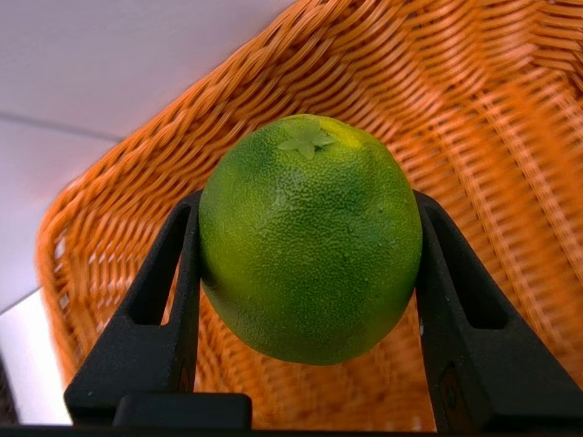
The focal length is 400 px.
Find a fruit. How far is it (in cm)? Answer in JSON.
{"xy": [311, 222], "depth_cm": 8.9}
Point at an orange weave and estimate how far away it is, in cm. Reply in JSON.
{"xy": [498, 87], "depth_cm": 17.3}
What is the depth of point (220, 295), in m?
0.10
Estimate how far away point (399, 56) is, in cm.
15.7
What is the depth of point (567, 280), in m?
0.16
